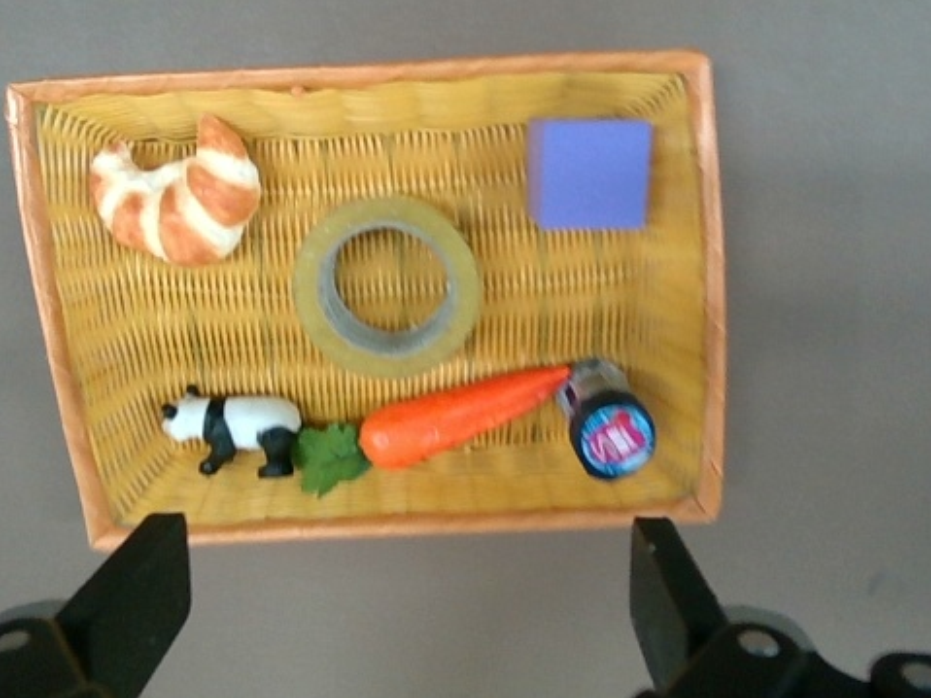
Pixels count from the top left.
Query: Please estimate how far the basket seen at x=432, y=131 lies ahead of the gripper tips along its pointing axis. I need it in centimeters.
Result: Around 32.5cm
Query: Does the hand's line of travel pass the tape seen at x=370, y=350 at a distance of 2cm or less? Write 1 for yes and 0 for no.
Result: 0
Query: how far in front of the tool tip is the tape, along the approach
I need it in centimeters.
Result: Around 29.8cm
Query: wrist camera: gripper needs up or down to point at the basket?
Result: Up
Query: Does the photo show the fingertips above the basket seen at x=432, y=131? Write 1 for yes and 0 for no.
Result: 0
